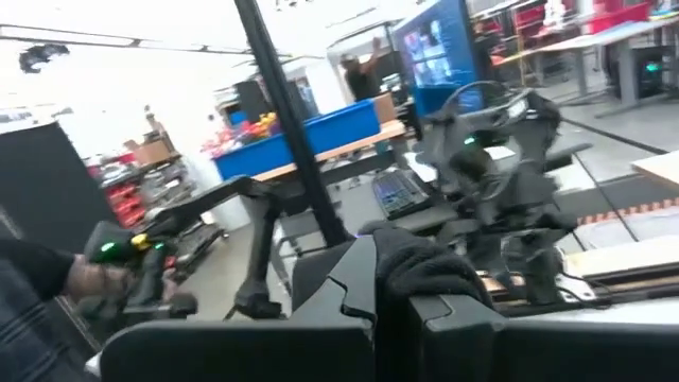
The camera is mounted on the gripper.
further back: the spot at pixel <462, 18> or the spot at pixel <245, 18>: the spot at pixel <462, 18>
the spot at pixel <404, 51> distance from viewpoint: 4 feet
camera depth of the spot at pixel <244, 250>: 12 feet
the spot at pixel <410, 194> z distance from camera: 4 feet
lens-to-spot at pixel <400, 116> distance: 8 feet
